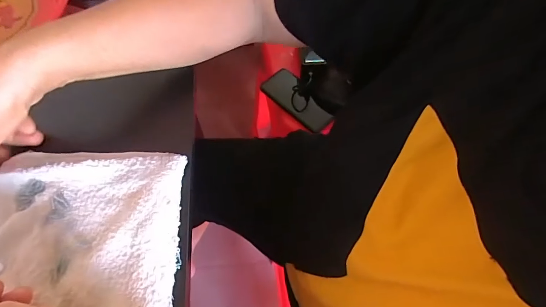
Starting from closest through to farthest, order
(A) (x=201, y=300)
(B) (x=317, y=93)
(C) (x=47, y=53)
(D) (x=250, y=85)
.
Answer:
(C) (x=47, y=53) → (B) (x=317, y=93) → (A) (x=201, y=300) → (D) (x=250, y=85)

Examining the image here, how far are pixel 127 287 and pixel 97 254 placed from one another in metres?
0.038

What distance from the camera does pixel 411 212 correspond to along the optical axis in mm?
239

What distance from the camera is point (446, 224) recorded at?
0.218 meters

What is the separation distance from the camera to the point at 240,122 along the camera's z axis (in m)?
1.275

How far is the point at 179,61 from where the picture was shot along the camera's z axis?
0.346 metres

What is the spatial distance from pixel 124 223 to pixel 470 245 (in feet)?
0.847

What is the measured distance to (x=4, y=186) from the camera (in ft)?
0.995

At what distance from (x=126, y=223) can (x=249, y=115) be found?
100.9cm

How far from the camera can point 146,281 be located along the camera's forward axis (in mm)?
266

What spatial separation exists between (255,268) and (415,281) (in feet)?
2.830

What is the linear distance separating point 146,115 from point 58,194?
16.59 inches

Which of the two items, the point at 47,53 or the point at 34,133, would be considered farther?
the point at 34,133

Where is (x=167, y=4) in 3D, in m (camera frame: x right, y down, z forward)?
(-0.096, -0.135, 0.307)

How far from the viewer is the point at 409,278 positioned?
0.745ft

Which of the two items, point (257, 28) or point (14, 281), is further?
point (257, 28)

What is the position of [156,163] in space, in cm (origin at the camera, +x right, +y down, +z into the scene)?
(-10.8, 0.9, 31.4)

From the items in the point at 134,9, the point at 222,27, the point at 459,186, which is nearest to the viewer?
the point at 459,186

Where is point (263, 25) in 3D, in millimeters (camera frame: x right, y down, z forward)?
(-10, -135, 356)

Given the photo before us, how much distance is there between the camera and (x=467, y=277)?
0.651ft

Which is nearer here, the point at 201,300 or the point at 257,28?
the point at 257,28

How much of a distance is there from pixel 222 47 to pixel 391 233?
246 millimetres

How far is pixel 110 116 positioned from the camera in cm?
68.4
